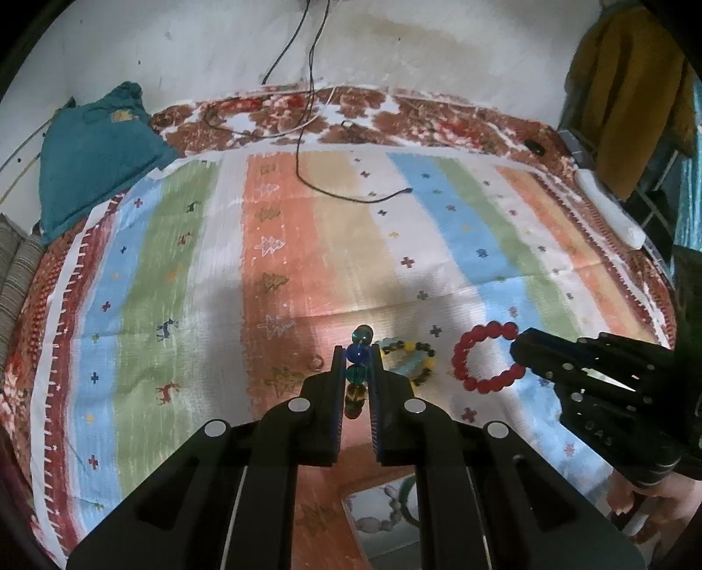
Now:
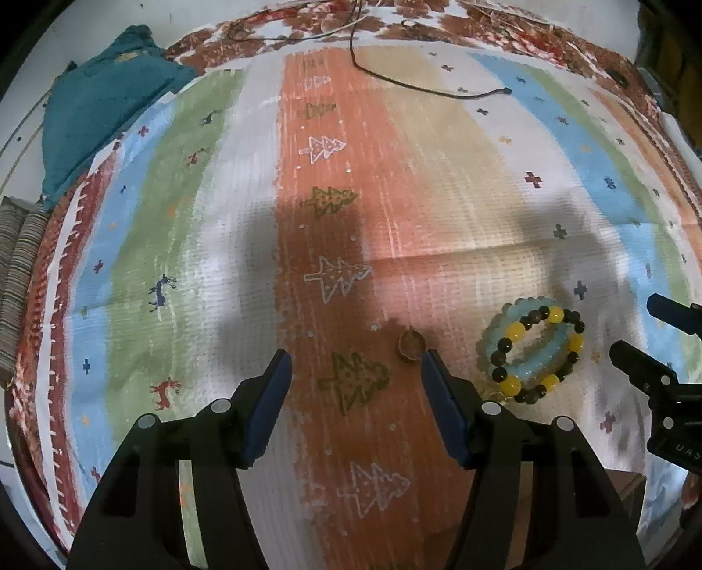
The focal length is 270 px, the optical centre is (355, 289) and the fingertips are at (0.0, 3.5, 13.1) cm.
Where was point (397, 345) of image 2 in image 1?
[308, 363]
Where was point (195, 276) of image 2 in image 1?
[191, 321]
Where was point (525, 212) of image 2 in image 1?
[396, 286]
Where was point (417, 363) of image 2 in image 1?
[321, 373]
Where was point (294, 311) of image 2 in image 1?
[251, 344]
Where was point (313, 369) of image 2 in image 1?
[262, 375]
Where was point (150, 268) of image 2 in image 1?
[158, 313]
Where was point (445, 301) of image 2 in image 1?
[336, 340]
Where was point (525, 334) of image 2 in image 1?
[388, 358]
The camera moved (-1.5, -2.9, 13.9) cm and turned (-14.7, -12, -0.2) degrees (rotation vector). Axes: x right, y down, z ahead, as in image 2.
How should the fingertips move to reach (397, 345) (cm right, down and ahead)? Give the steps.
In image 1: (308, 363)
Lens distortion: small
Corrected for the turn = (308, 363) rotated by (14.7, 12, 0.2) degrees = (366, 291)
Shift in y = 291 - 345 = -54 px
Pixels from centre = 291 - 289 = 2 px
Depth = (focal length × move down - pixels from centre × move ahead) / shift = (270 × (-2.9) - 2 × 13.9) / (-54) = (-783 - 27.8) / (-54) = -810.8 / (-54) = 15.0 cm
Right of the camera = (x - centre x) × depth / focal length = (397 - 355) × 15.0 / 270 = 2.3 cm
Down from the camera = (y - centre y) × depth / focal length = (345 - 289) × 15.0 / 270 = 3.1 cm
From the fingertips = (right, down, depth) - fingertips = (2.3, 3.1, 15.0) - (0.0, 3.5, 13.1) = (2.3, -0.4, 1.9) cm
Between the fingers? no
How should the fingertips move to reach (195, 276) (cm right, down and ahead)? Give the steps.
In image 1: (191, 321)
Lens distortion: too large to triangulate
Depth by eye ≈ 17.7 cm
Right of the camera ≈ -12.0 cm
Down from the camera ≈ -1.0 cm
From the fingertips = (right, down, depth) - fingertips = (-12.0, -1.0, 17.7) - (0.0, 3.5, 13.1) = (-12.0, -4.5, 4.6) cm
Between the fingers? no
